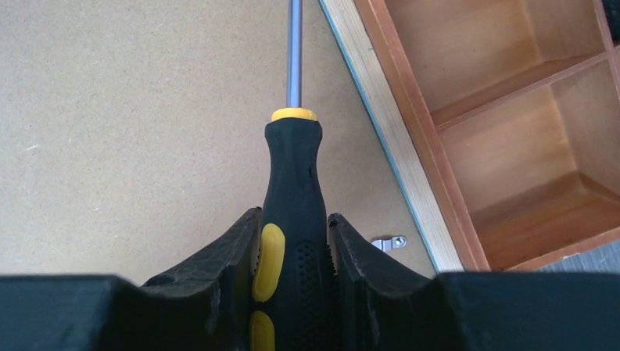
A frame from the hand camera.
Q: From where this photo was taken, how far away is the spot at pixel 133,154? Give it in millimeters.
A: approx. 206 mm
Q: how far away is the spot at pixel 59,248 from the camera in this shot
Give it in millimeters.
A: approx. 221 mm
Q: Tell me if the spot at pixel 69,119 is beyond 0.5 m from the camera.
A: no
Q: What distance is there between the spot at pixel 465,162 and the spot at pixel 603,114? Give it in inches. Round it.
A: approx. 3 in
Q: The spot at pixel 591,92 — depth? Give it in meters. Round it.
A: approx. 0.17 m
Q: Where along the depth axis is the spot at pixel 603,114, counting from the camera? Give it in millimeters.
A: approx. 169 mm
